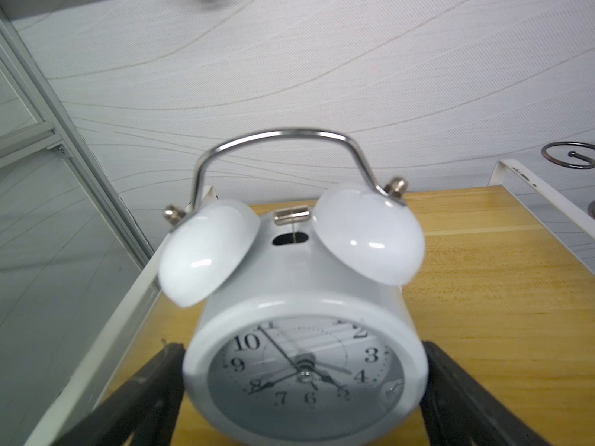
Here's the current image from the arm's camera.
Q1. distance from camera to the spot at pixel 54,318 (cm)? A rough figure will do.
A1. roughly 42 cm

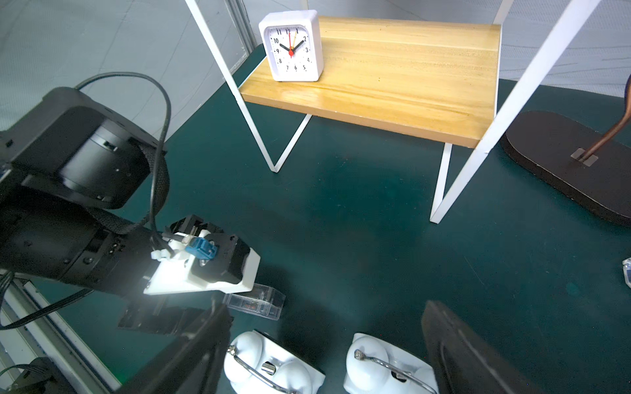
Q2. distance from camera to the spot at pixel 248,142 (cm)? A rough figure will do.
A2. roughly 49 cm

